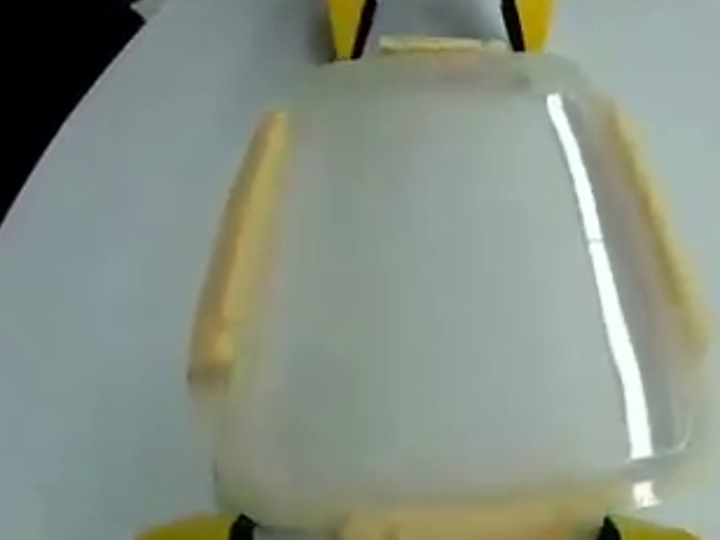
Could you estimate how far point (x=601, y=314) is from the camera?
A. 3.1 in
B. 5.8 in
B
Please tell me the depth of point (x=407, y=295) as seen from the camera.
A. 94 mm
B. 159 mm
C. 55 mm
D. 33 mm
B
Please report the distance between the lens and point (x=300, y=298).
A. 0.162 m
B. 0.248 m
A
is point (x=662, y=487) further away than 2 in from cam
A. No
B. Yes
B
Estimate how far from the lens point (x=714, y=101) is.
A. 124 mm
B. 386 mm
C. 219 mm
C
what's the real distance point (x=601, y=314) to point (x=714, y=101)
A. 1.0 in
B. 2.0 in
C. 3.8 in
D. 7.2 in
D
